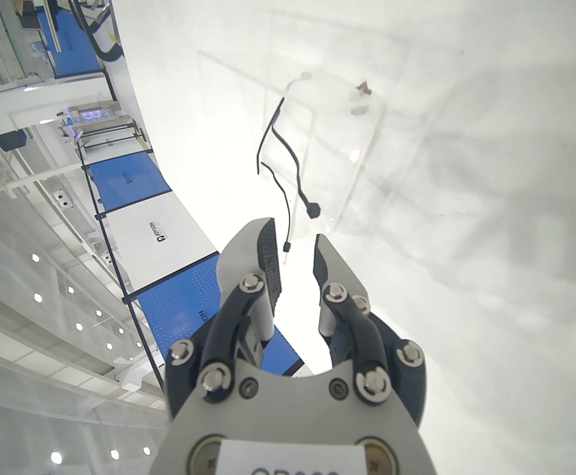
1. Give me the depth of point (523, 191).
2.6 inches
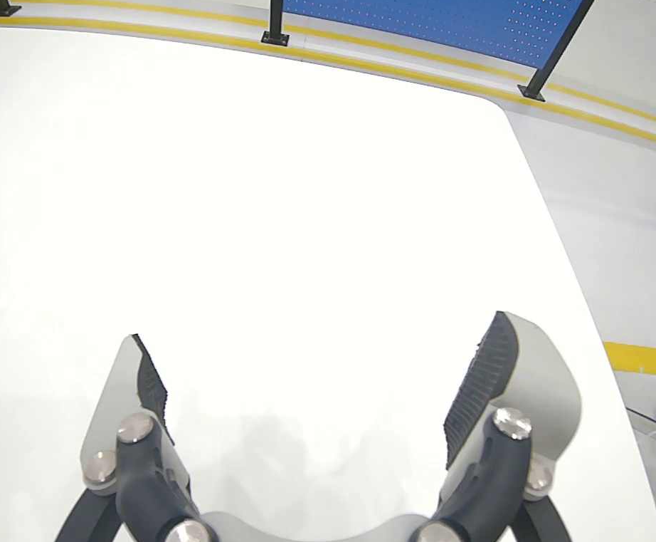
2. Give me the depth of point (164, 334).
8.1 inches
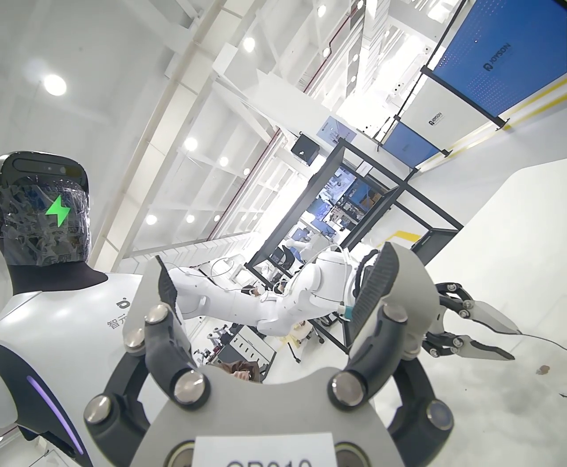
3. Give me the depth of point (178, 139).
118.6 inches
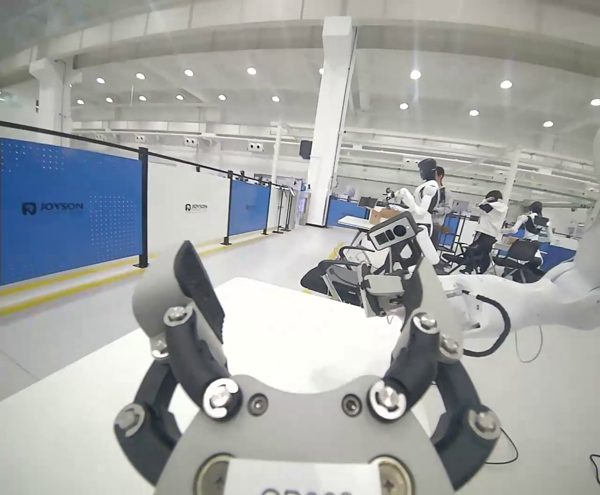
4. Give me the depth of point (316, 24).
133.3 inches
